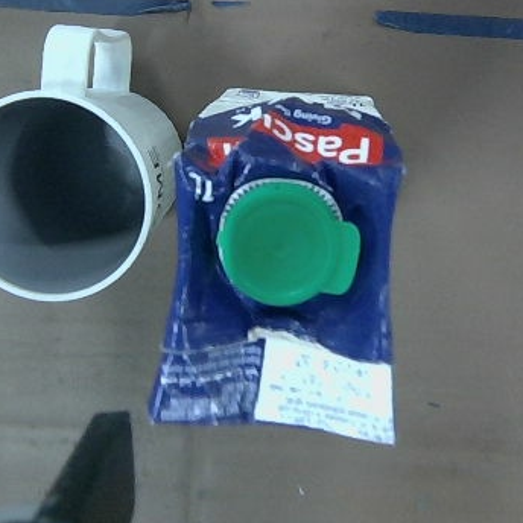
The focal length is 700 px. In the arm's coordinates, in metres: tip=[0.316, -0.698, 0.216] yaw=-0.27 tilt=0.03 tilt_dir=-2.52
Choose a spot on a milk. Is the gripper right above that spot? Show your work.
Milk: pixel (288, 307)
Spot straight below the gripper: (340, 390)
Error right in the picture ≈ -0.014 m
Error up in the picture ≈ 0.020 m
Picture right, in the arm's axes = (cos(yaw), sin(yaw)) = (cos(-0.27), sin(-0.27)) = (0.964, -0.267)
Picture up, in the arm's axes = (-sin(yaw), cos(yaw)) = (0.267, 0.964)
Move = error right × picture right + error up × picture up = -0.014 × (0.964, -0.267) + 0.020 × (0.267, 0.964) = (-0.008, 0.023) m
New position = tip + move = (0.316, -0.698) + (-0.008, 0.023) = (0.308, -0.675) m
Distance to move = √((-0.008)² + 0.023²) = 0.024 m
Lined up (within 0.02 m)? 0.024 ≥ 0.02, so no
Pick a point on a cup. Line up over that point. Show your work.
Cup: pixel (60, 199)
Spot straight below the gripper: (340, 390)
Error right in the picture ≈ -0.133 m
Error up in the picture ≈ 0.021 m
Picture right, in the arm's axes = (cos(yaw), sin(yaw)) = (cos(-0.27), sin(-0.27)) = (0.964, -0.267)
Picture up, in the arm's axes = (-sin(yaw), cos(yaw)) = (0.267, 0.964)
Move = error right × picture right + error up × picture up = -0.133 × (0.964, -0.267) + 0.021 × (0.267, 0.964) = (-0.123, 0.056) m
New position = tip + move = (0.316, -0.698) + (-0.123, 0.056) = (0.193, -0.642) m
Distance to move = √((-0.123)² + 0.056²) = 0.135 m
Lined up already (within 0.02 m)? 0.135 ≥ 0.02, so no
